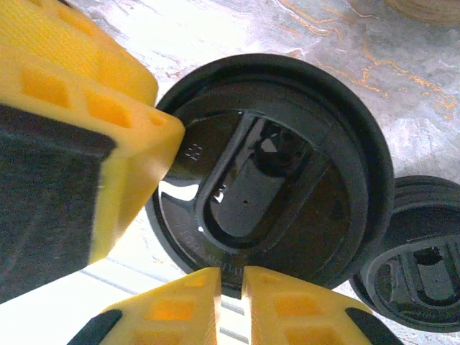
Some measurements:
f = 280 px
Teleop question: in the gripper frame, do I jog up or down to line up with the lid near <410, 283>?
down
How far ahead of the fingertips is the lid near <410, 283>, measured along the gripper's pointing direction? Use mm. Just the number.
43
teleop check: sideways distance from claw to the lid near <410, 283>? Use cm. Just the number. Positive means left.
-9.8
